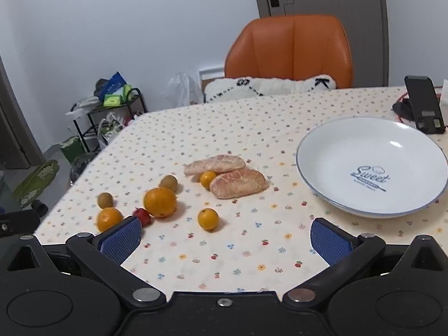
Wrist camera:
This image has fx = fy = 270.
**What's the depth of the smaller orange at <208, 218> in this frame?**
Roughly 30 cm from the viewpoint.

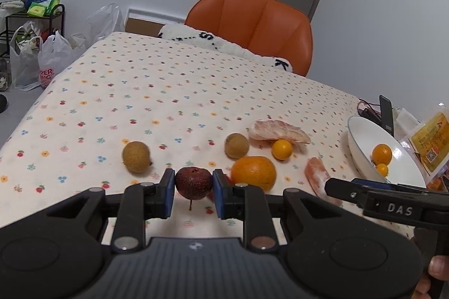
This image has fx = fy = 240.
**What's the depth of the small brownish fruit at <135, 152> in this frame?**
Roughly 19 cm from the viewpoint.

